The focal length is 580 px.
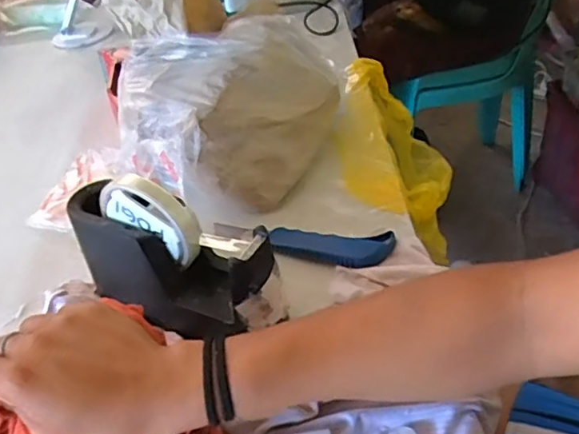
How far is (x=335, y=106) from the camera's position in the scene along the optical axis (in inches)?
25.92

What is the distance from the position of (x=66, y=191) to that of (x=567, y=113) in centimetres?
131.0

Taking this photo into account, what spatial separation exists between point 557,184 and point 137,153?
140.0 centimetres

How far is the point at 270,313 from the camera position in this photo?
0.43 meters

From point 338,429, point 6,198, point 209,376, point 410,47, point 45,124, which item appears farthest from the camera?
point 410,47

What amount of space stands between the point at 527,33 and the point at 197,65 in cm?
88.8

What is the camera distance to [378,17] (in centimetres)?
121.8

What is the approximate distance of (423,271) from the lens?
0.47 metres

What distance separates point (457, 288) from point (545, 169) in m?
1.42

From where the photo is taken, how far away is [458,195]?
1.65 meters

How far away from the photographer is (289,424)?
1.321ft

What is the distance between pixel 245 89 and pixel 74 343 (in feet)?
1.04

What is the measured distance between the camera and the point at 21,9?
3.360 feet

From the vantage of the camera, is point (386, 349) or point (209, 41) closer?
point (386, 349)

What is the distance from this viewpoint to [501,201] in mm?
1663

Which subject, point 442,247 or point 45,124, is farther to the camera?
point 45,124

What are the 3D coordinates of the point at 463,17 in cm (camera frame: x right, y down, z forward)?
(36.5, -42.0, 119.0)

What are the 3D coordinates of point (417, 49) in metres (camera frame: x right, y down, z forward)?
(0.279, -0.363, 1.236)

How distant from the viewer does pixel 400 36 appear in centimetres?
122.2

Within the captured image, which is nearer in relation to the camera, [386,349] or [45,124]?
[386,349]

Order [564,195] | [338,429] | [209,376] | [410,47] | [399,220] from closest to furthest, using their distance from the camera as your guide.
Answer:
[209,376] < [338,429] < [399,220] < [410,47] < [564,195]

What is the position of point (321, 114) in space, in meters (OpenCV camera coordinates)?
(0.036, -0.113, 0.634)

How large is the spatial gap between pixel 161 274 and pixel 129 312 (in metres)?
0.05
